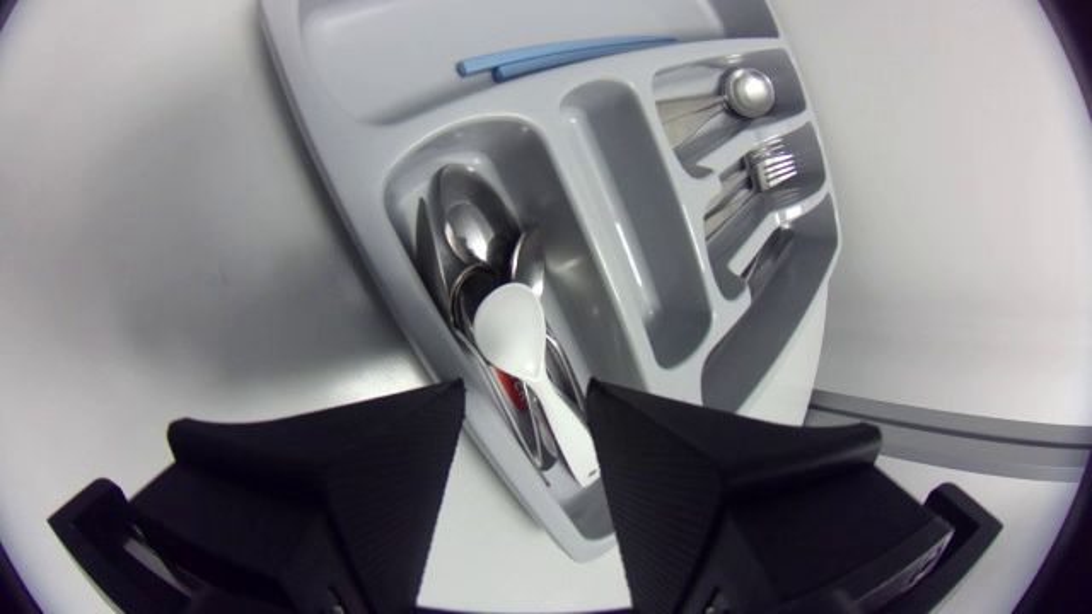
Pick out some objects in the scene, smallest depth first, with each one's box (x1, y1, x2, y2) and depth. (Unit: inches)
1. large metal spoon: [474, 283, 599, 486]; 5.3 in
2. large metal spoon: [439, 165, 519, 271]; 5.6 in
3. small metal spoon: [510, 229, 546, 297]; 5.6 in
4. blue chopstick: [456, 36, 674, 77]; 5.7 in
5. blue chopstick: [491, 39, 674, 82]; 6.0 in
6. gray cutlery tray: [261, 0, 838, 561]; 7.4 in
7. large metal spoon: [657, 68, 775, 148]; 9.9 in
8. metal fork: [705, 136, 799, 239]; 10.8 in

